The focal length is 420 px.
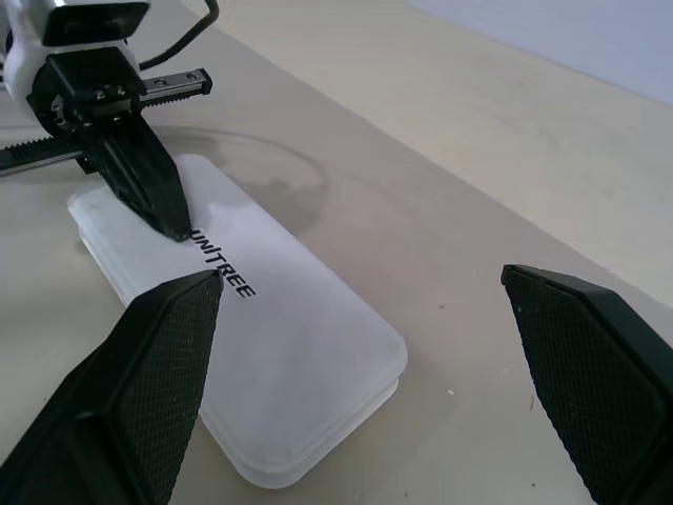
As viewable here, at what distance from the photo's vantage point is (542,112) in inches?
17.46

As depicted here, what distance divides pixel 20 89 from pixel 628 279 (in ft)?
1.217

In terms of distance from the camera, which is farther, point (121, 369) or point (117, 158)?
point (117, 158)

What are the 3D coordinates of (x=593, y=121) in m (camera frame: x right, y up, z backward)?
(0.281, 0.140, -0.439)

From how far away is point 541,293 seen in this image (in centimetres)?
8.6

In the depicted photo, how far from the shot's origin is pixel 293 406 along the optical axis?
170 mm

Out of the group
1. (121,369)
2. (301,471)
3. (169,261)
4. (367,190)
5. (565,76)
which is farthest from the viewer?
(565,76)

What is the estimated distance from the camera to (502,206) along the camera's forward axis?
1.021 feet

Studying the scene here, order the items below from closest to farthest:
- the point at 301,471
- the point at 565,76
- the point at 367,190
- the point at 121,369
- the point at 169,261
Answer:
the point at 121,369, the point at 301,471, the point at 169,261, the point at 367,190, the point at 565,76

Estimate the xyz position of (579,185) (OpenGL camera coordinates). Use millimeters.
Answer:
(211, 56, -348)

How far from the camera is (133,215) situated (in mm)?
224

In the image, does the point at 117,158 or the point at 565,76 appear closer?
the point at 117,158

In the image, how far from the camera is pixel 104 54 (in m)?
0.211

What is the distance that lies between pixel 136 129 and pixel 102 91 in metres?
0.026

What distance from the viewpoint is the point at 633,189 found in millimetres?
350

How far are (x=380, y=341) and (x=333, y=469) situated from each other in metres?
0.059

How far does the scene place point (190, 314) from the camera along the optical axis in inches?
3.22

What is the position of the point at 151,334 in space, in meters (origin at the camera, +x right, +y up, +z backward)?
(-0.029, -0.013, -0.067)

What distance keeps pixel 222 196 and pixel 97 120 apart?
0.240 ft

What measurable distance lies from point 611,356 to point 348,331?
0.450 feet

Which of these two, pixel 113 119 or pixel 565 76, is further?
pixel 565 76

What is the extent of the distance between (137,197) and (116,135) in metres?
0.036

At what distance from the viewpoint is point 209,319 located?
0.093m
